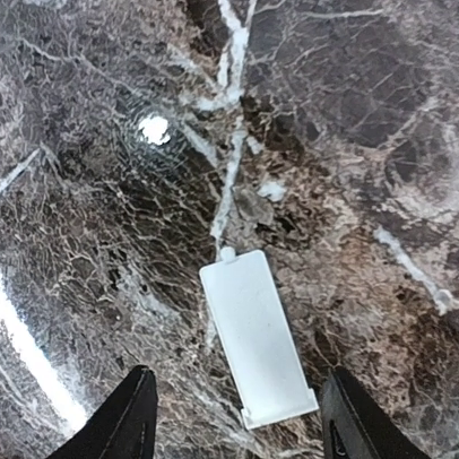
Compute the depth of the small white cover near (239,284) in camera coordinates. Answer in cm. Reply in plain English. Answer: The distance between the lens and the small white cover near (239,284) is 13.3 centimeters.
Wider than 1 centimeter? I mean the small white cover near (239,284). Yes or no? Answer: yes
